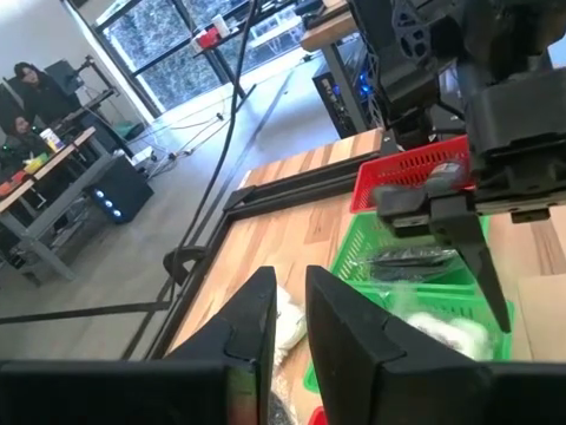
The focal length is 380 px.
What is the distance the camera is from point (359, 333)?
6.8cm

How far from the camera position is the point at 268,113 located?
154.77 inches

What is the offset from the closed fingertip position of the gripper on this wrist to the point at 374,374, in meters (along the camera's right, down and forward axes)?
(0.011, 0.005, -0.050)

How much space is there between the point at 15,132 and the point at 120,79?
6.283ft

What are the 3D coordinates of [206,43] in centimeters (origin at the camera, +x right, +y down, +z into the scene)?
(-85.6, -189.6, 423.4)

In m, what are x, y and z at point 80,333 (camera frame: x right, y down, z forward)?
(-1.357, 0.811, 2.459)

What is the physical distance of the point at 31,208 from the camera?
314.1 centimetres

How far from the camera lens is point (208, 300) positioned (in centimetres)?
59.7

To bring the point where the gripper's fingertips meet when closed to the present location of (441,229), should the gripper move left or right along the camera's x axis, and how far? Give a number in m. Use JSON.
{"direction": "right", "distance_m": 0.100}

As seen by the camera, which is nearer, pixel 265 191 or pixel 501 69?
pixel 501 69

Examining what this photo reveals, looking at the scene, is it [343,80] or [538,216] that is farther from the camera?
[343,80]

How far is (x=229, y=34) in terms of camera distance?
162.78 inches

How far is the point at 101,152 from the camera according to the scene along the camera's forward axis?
3722 millimetres

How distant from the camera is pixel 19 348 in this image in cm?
270.7

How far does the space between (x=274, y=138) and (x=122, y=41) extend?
2.879 metres

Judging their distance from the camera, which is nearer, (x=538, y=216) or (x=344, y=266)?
(x=538, y=216)

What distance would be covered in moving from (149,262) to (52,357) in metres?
0.871

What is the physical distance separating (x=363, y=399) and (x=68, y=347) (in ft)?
9.372

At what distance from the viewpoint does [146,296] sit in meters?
2.428

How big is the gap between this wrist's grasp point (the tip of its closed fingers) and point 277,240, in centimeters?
52.4

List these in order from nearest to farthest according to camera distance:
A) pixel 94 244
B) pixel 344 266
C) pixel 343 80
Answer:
pixel 344 266
pixel 343 80
pixel 94 244

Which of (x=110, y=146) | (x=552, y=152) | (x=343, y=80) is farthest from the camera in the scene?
(x=110, y=146)

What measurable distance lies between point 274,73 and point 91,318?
3.604 metres

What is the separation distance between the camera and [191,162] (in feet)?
13.442

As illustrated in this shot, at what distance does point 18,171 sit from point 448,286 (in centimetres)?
384.2

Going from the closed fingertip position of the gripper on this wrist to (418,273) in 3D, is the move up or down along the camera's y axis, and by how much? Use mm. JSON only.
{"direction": "down", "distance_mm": 38}

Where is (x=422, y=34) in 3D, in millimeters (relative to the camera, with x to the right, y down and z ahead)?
(104, -133, 292)
